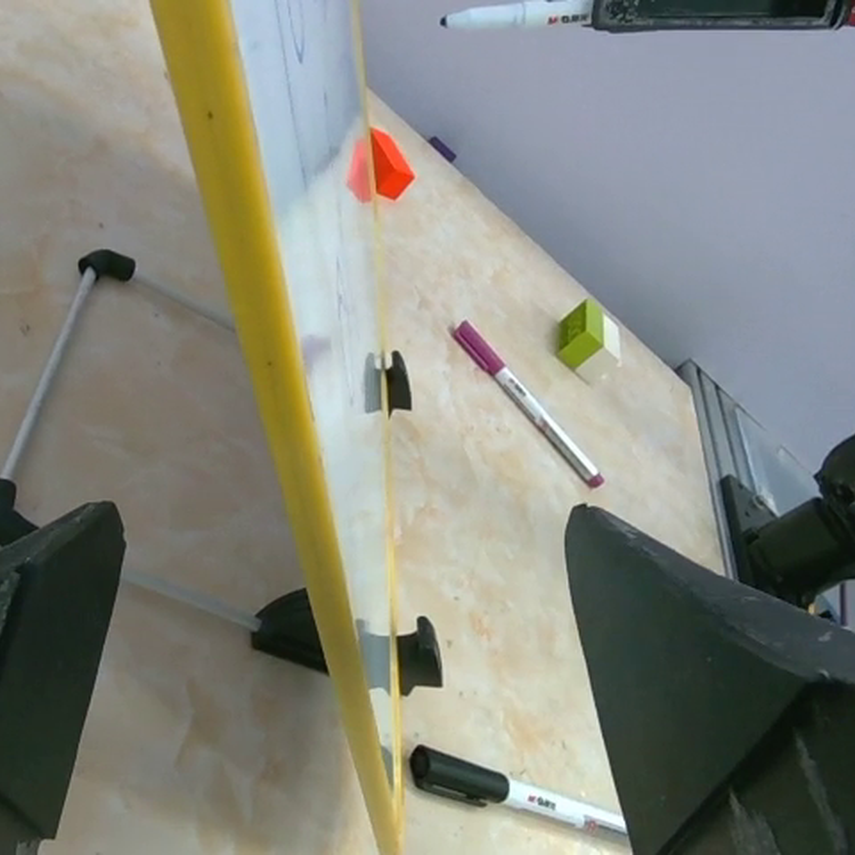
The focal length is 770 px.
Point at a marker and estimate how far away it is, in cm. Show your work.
Location: (464, 333)
Endpoints: (457, 326), (601, 484)
Apparent span = √((601 - 457)² + (484 - 326)²) = 214 px
True span ≈ 14.2 cm
Distance from the camera = focal length · true span / apparent span = 770 · 14.2 / 214 = 51.1 cm
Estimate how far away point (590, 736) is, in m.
0.356
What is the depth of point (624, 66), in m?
0.722
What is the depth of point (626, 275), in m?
0.827
